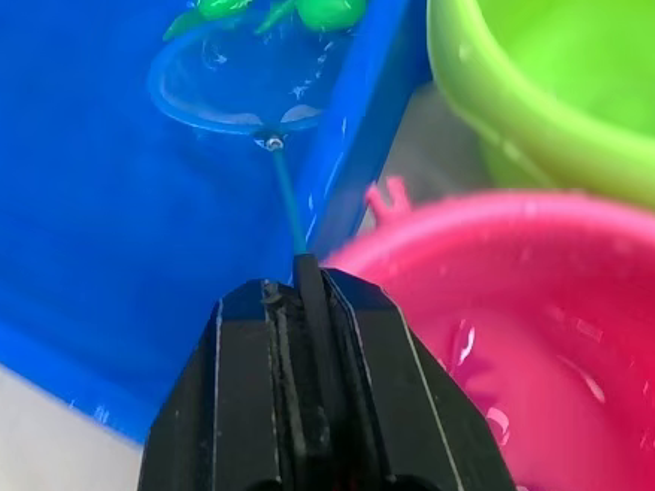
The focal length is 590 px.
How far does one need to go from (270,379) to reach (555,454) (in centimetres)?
14.4

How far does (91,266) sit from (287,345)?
0.17 metres

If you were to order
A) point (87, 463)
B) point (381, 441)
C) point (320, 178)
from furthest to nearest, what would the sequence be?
point (87, 463)
point (320, 178)
point (381, 441)

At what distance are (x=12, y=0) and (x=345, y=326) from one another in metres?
0.29

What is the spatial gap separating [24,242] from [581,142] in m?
0.21

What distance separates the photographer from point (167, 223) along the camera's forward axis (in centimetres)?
21.8

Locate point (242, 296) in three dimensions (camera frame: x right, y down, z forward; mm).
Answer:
(-12, 7, 81)

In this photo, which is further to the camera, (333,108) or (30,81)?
(30,81)

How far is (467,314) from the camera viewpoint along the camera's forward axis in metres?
0.17

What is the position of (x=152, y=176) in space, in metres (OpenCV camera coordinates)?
(-0.069, -0.027, 0.225)

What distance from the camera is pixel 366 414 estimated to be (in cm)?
6.2

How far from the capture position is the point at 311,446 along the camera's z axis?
61mm

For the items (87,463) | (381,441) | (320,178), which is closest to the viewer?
(381,441)

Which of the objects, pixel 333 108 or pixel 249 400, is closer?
pixel 249 400

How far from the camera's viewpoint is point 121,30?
0.25 m

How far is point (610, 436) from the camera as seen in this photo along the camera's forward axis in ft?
0.57

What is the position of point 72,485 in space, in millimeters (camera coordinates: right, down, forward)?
(-99, 94, 216)

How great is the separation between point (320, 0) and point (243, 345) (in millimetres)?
170

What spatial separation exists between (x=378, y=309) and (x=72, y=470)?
0.20 metres

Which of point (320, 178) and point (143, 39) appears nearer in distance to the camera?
point (320, 178)

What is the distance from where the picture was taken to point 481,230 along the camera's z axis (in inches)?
5.29

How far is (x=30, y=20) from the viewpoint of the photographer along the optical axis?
0.27 metres

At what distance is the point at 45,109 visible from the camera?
25.0 centimetres
